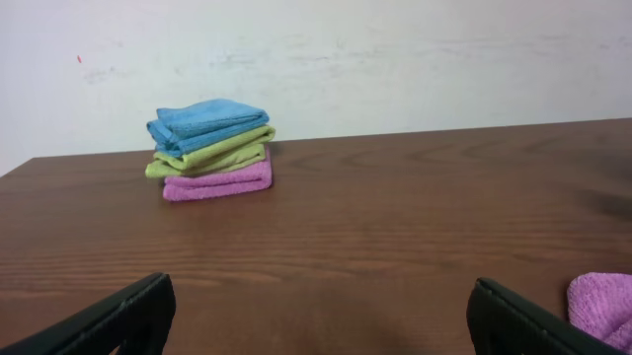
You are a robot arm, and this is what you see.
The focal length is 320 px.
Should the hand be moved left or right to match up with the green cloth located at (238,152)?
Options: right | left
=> left
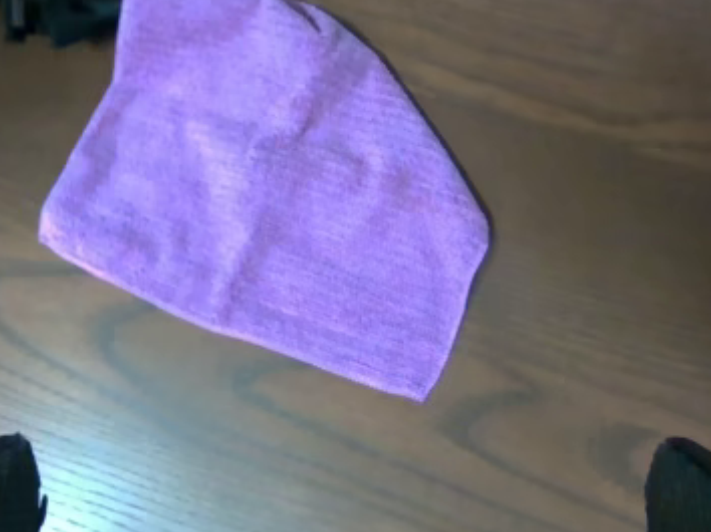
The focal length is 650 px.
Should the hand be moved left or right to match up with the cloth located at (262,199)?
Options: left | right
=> left
